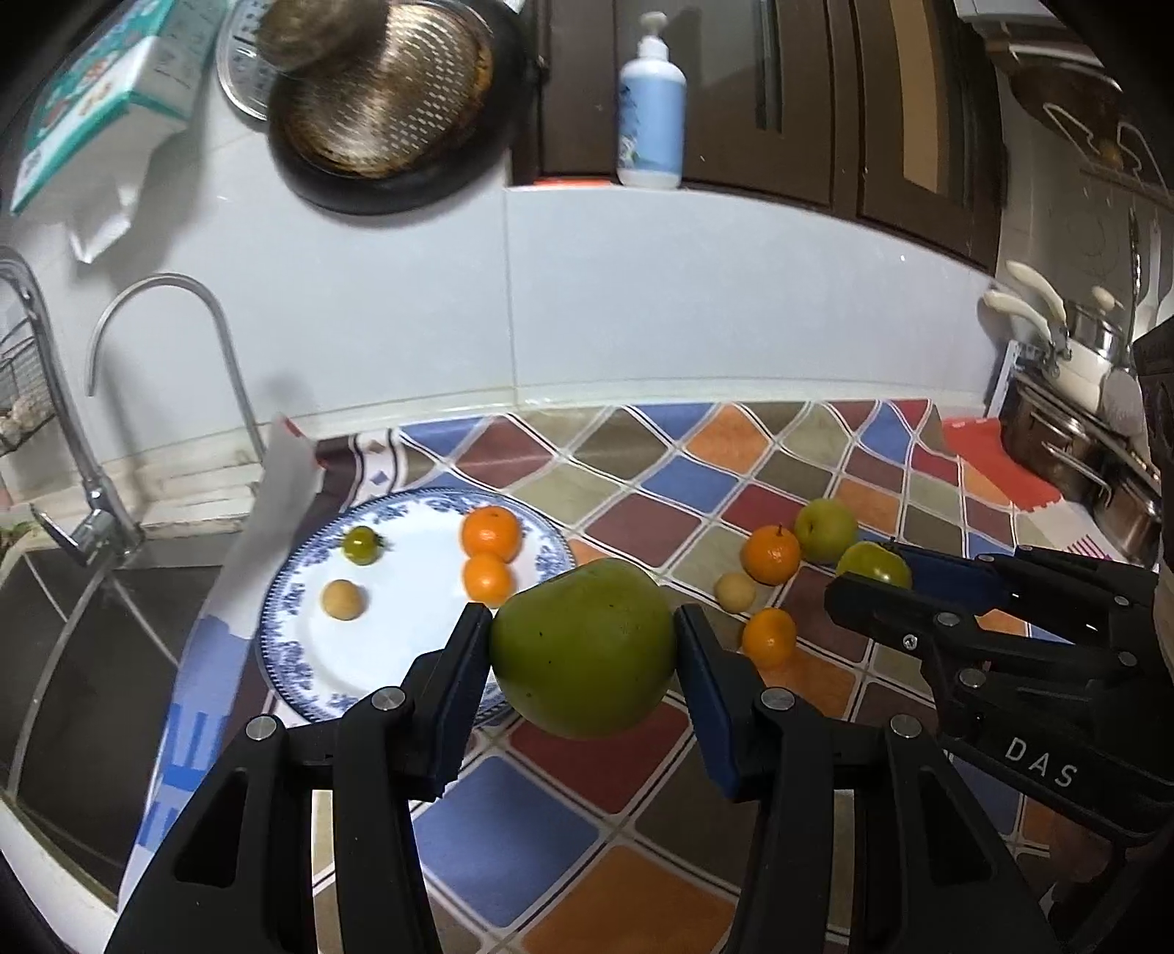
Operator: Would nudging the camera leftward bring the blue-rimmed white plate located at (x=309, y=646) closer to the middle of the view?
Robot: yes
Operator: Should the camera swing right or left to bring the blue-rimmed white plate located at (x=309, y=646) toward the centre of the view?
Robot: left
